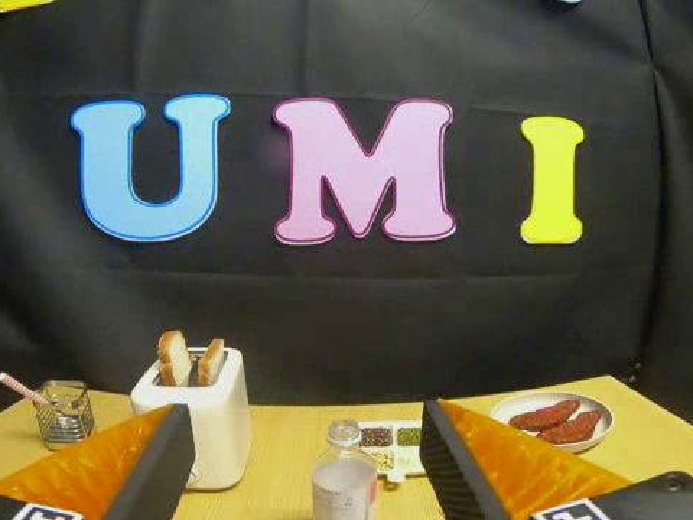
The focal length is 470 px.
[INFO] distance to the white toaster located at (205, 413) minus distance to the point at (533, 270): -45 centimetres
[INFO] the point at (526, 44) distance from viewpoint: 88 centimetres
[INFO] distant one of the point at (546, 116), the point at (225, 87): the point at (546, 116)
